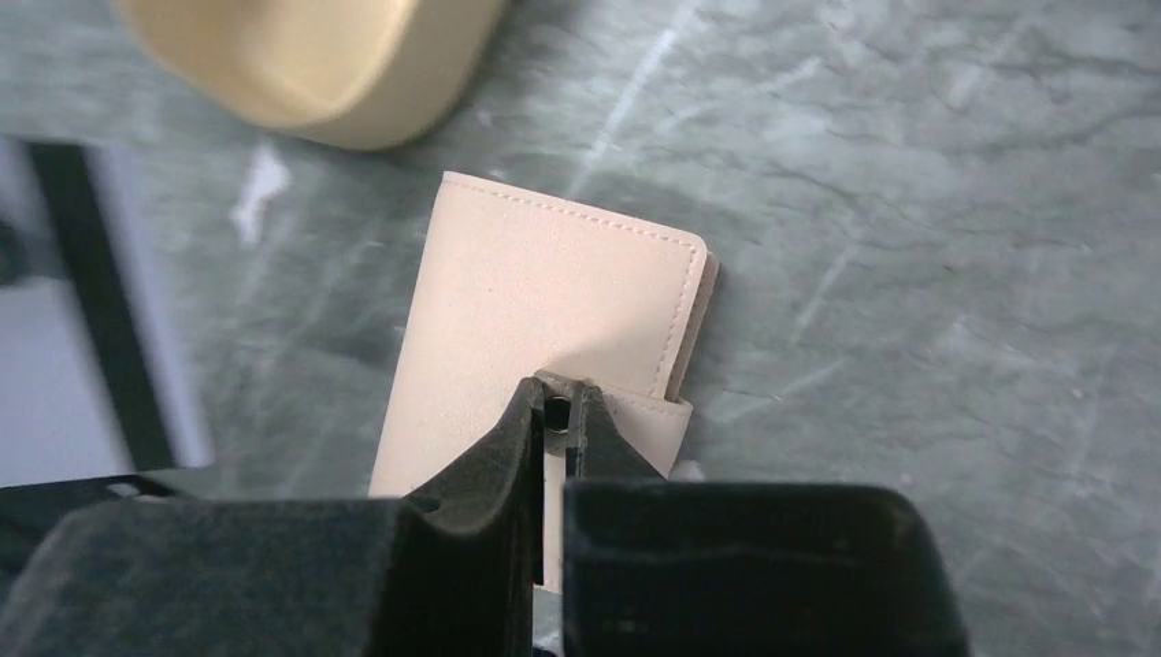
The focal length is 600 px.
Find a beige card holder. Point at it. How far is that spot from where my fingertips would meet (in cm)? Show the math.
Where the fingertips would meet: at (568, 400), depth: about 14.9 cm
Beige card holder: at (562, 286), depth: about 15.4 cm
Ahead = object depth - fingertip depth = 15.4 - 14.9 = 0.5 cm
Right of the fingertips: about -0.2 cm
Down from the fingertips: about -2.9 cm
Straight-line distance = sqrt(ahead^2 + right^2 + down^2) = sqrt(0.5^2 + (-0.2)^2 + (-2.9)^2) = 2.9 cm
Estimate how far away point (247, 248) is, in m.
0.215
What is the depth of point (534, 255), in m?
0.155
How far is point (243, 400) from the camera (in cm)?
22.2
